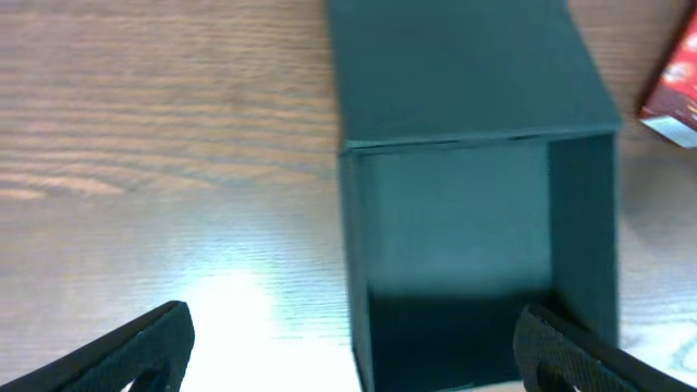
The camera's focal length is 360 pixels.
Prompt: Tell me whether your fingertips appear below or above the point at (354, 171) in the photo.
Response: below

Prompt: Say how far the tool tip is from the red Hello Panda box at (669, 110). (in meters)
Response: 0.388 metres

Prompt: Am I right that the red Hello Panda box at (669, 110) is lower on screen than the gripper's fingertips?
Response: no

